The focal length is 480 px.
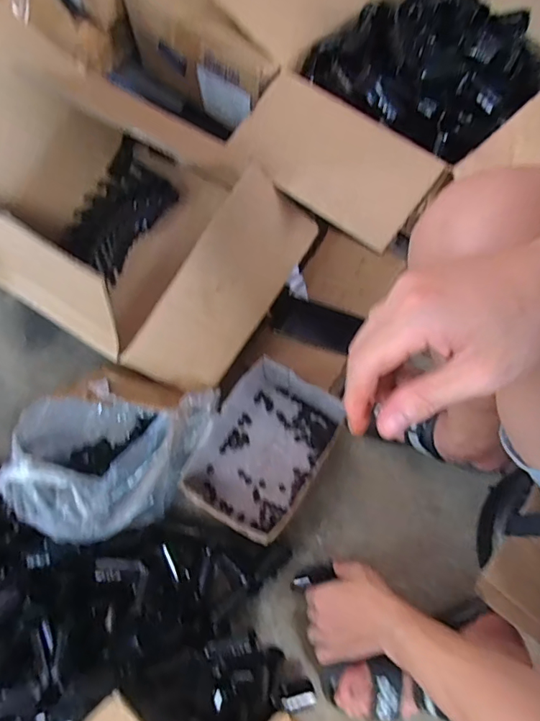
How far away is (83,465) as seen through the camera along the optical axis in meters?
0.721

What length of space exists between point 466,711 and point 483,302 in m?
0.318

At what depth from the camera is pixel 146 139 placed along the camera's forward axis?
1.767 feet

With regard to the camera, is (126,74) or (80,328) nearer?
(80,328)

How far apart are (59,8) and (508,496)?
3.184ft

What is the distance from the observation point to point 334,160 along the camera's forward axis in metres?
0.645

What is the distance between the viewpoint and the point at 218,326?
0.679m

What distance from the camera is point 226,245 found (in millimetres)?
657

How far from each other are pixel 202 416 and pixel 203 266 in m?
0.200

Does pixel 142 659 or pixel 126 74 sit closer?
pixel 142 659

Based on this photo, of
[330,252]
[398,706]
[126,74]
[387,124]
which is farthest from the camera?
[126,74]

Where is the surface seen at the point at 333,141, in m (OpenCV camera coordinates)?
(0.087, -0.294, 0.646)

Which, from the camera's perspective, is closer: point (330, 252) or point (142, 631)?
point (142, 631)

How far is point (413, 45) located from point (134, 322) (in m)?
0.578

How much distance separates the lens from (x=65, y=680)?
52.2 cm

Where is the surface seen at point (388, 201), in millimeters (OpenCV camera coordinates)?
(153, -203, 608)

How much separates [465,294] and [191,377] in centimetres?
47.8

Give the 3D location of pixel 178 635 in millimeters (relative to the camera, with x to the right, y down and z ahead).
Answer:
(-113, 346, 601)

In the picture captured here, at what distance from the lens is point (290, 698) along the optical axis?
1.905ft

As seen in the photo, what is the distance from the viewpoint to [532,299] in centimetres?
23.8

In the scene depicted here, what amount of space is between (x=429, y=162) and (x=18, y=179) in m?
0.593

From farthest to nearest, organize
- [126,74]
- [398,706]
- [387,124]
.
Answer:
[126,74], [387,124], [398,706]

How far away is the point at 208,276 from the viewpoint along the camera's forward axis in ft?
2.159
